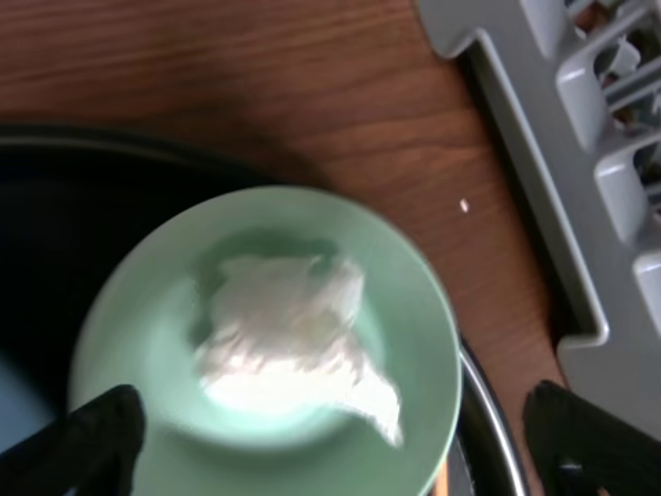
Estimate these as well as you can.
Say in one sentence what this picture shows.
A pale green bowl holding a crumpled whitish piece of what looks like plastic or tissue sits over a dark round dish on a brown wood-grain surface, beside a grey slotted rack or basket.
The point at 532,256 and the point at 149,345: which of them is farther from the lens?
The point at 532,256
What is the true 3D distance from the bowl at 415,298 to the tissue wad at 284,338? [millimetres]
48 mm
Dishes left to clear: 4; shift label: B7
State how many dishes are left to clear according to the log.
There are 4 dishes left to clear.
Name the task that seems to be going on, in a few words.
Possibly clearing up used dishes
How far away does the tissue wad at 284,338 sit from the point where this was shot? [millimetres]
153 mm
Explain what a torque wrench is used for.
A torque wrench is used to tighten a nut or bolt to a specific torque.
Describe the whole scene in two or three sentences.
The view looks down on a brown wood-grain surface with a pale green round dish resting over a larger dark one. A crumpled, shiny whitish wad lies in the green dish, and part of a grey slotted rack or basket fills the upper right. Dark gripper tips show at the lower left and lower right edges.
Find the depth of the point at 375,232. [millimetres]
152 mm
